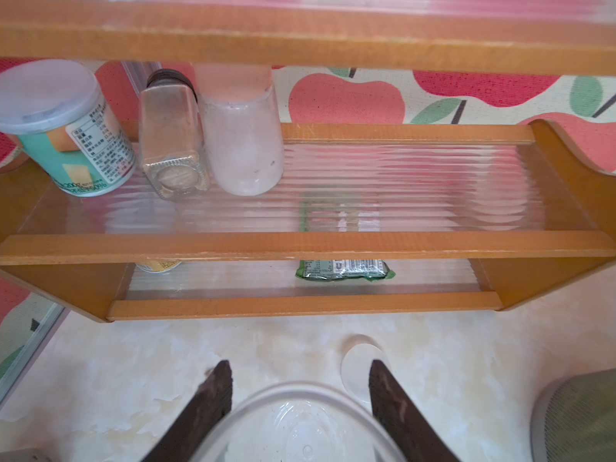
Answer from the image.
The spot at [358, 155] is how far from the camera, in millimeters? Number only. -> 257
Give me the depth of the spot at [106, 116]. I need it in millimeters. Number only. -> 187
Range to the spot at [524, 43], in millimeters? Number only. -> 82
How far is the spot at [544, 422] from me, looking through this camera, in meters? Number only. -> 0.272
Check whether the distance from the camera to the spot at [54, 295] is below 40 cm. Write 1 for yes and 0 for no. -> 1
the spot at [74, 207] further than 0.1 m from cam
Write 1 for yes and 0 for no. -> 1
